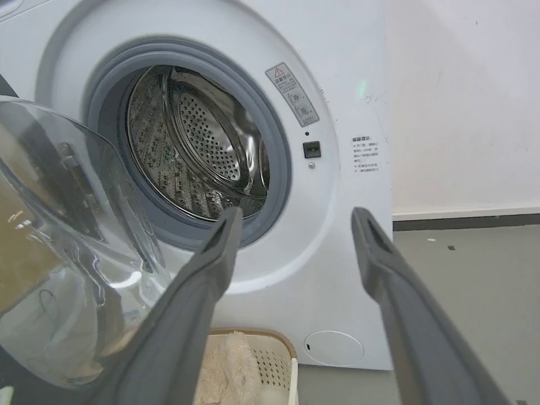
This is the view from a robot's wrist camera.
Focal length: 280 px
Operator: Find the washing machine. Give the pixel, then the depth in metres.
Robot: (x=337, y=270), 0.427 meters
